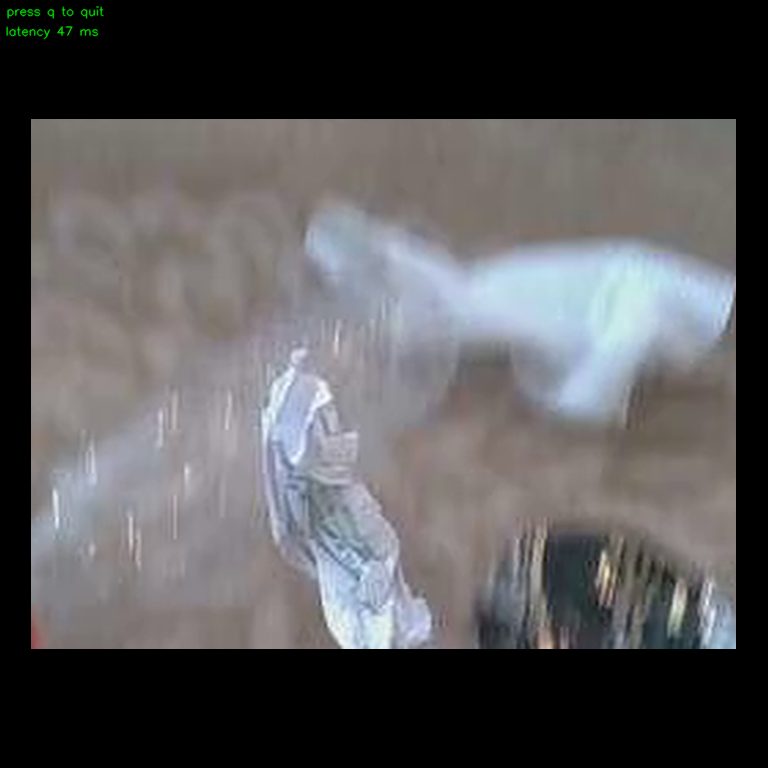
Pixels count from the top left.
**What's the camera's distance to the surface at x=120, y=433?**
roughly 393 mm

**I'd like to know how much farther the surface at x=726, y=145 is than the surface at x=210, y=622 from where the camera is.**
roughly 453 mm

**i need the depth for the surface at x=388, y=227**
roughly 571 mm

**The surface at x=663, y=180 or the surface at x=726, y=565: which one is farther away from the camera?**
the surface at x=663, y=180

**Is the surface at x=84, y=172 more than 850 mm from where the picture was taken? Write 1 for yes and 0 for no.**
0

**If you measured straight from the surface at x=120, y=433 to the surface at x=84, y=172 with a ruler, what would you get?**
roughly 214 mm

